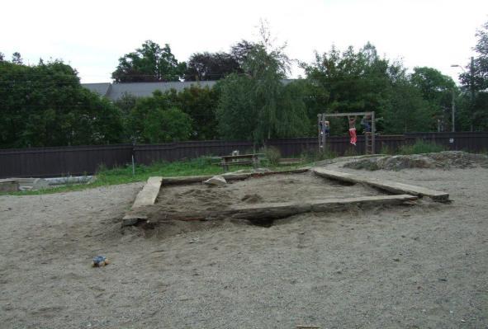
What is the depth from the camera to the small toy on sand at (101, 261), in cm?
397.9
